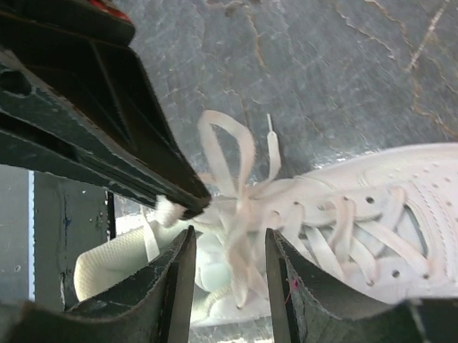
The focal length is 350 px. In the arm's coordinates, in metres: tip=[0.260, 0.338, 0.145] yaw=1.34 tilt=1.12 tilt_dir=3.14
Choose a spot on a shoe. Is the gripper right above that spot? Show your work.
Shoe: pixel (416, 221)
Where the gripper would land: (251, 243)
Offset right in the image: about 0.076 m
Offset up in the image: about 0.011 m
Image right, in the arm's axes = (cos(yaw), sin(yaw)) = (cos(1.34), sin(1.34)) = (0.229, 0.973)
Image up, in the arm's axes = (-sin(yaw), cos(yaw)) = (-0.973, 0.229)
Move = offset right * image right + offset up * image up = 0.076 * (0.229, 0.973) + 0.011 * (-0.973, 0.229) = (0.007, 0.076) m
Goal = tip + move = (0.260, 0.338) + (0.007, 0.076) = (0.267, 0.414) m
Length of the move = sqrt(0.007^2 + 0.076^2) = 0.076 m
Lined up (within 0.02 m)? 0.076 >= 0.02, so no
